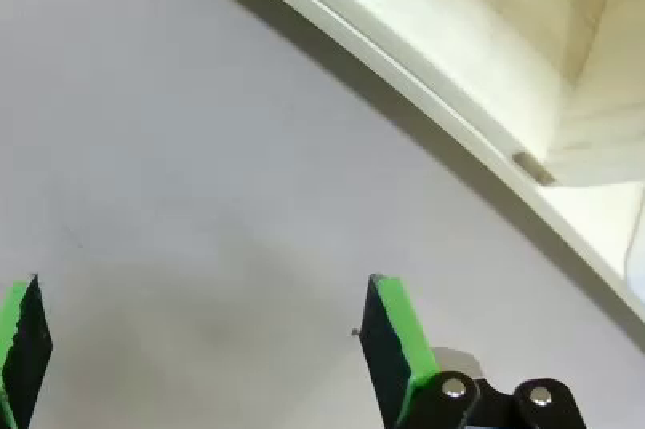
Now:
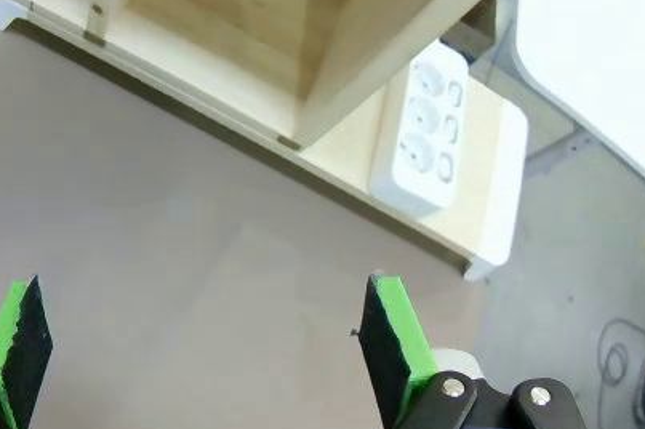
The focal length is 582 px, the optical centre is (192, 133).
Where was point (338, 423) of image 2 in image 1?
out of view
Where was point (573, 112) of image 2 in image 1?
out of view
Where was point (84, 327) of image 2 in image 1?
out of view
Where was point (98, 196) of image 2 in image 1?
[131, 200]
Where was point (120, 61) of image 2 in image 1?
out of view
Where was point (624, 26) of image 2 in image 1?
out of view
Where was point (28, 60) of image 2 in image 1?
out of view
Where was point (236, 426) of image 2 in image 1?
out of view
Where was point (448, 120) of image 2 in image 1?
out of view
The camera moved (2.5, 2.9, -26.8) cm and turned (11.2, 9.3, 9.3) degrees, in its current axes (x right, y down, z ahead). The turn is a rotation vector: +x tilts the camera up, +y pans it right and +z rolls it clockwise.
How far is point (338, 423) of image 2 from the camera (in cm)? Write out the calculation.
Same point in image 1: out of view, so can't triangulate
Depth ≈ 47.3 cm
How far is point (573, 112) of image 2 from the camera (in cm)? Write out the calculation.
Same point in image 1: out of view, so can't triangulate
Depth ≈ 74.0 cm
